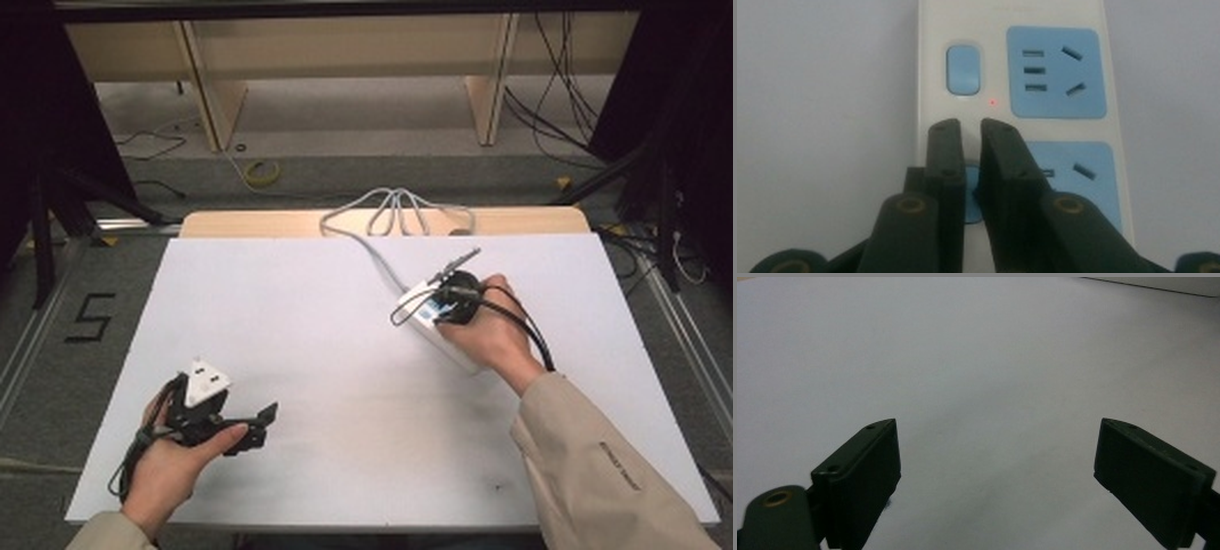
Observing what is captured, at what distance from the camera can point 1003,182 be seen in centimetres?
7.3

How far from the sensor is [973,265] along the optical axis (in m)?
0.109

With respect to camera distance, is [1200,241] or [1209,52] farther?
[1209,52]

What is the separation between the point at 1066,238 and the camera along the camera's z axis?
0.206ft

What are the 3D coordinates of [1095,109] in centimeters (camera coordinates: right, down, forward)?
(4.0, -0.9, 12.7)

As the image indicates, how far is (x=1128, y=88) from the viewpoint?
0.167m

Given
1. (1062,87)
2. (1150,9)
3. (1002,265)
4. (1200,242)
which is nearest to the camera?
(1002,265)

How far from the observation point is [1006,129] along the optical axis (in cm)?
9.2

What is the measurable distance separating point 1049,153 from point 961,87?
0.121ft

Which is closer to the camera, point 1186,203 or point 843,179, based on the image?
point 843,179

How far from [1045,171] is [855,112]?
0.257 feet

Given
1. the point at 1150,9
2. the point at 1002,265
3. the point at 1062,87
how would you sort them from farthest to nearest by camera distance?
1. the point at 1150,9
2. the point at 1062,87
3. the point at 1002,265

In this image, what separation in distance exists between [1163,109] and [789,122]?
0.534ft

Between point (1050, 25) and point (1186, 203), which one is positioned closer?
point (1050, 25)

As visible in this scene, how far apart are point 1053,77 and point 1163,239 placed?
85 millimetres

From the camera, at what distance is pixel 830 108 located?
5.49 inches

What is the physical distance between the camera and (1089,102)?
127mm

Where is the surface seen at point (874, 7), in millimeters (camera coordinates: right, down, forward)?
(-47, -58, 152)

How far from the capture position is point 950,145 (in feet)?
0.275

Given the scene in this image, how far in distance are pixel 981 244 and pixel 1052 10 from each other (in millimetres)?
87

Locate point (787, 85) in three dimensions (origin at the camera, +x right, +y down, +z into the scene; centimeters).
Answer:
(-7.9, -2.1, 13.8)

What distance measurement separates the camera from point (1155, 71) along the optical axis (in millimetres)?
171
